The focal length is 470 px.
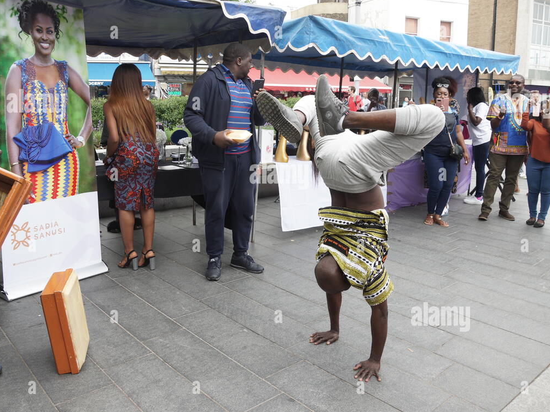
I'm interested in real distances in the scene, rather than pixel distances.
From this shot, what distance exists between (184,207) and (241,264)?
298 cm

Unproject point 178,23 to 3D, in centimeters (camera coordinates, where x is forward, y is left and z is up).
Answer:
(557, 115, 217)

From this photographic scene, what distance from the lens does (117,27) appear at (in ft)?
19.2

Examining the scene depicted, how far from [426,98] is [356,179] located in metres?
7.92

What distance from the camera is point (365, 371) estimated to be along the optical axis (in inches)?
112

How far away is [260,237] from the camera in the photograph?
6.05 meters

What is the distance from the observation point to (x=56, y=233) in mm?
4255

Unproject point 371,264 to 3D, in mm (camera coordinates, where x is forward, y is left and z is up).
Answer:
(2665, -550, -331)

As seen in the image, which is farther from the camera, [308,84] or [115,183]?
[308,84]

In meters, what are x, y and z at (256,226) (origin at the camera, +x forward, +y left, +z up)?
(6.53, 0.26, -0.28)

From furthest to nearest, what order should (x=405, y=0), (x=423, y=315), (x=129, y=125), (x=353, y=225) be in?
1. (x=405, y=0)
2. (x=129, y=125)
3. (x=423, y=315)
4. (x=353, y=225)

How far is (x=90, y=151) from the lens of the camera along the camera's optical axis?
175 inches

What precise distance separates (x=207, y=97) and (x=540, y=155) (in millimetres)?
4654

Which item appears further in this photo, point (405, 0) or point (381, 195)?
point (405, 0)

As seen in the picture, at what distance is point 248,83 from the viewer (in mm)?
4754

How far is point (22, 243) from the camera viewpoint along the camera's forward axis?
404cm

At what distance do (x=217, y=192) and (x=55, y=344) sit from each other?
210 cm

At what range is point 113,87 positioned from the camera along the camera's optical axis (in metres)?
4.50

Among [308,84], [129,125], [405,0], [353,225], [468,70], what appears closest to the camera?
[353,225]

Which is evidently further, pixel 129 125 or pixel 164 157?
pixel 164 157

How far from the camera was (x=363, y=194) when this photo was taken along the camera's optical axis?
267 cm

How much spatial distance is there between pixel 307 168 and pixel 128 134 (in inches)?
94.5

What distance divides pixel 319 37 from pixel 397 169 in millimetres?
2658
